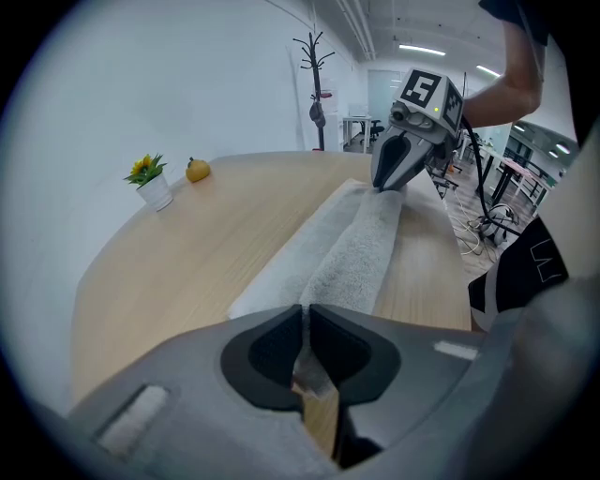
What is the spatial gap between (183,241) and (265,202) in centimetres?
17.3

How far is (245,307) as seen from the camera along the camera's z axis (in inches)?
5.13

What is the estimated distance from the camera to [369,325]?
0.07m

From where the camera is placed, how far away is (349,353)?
6.3 cm

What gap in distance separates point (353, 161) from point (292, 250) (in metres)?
0.34

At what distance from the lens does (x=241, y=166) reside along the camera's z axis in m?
0.47

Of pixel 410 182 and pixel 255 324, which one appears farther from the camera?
pixel 410 182

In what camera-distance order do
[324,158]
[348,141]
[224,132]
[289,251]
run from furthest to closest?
1. [348,141]
2. [224,132]
3. [324,158]
4. [289,251]

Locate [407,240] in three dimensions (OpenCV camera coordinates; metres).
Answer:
(0.131, 0.007, 0.155)

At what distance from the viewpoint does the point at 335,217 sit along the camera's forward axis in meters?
0.20

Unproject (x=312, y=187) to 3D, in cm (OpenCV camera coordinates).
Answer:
(1.9, -9.3, 27.4)

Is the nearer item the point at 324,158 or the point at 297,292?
the point at 297,292

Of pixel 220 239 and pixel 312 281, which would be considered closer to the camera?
pixel 312 281

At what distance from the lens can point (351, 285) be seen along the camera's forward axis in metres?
0.12

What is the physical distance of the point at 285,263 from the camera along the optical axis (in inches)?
6.02

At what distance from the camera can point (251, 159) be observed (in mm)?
517

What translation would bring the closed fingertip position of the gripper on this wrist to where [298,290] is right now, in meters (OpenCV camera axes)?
(-0.012, 0.001, 0.023)

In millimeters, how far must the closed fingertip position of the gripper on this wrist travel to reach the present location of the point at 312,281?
23

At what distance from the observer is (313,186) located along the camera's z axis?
279 millimetres

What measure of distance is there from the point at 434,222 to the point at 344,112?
343.4cm

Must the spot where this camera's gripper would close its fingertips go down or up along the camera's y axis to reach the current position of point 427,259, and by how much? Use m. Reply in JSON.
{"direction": "up", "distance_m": 0.025}

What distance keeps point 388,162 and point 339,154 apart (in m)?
0.26

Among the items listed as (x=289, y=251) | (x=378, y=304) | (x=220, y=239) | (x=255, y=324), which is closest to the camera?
(x=255, y=324)

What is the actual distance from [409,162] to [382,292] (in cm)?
18.2

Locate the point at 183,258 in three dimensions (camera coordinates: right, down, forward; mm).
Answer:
(-191, 38, 185)

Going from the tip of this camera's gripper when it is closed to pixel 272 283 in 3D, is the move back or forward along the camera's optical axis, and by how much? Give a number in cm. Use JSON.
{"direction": "forward", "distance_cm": 2.8}

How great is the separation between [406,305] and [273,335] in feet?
0.39
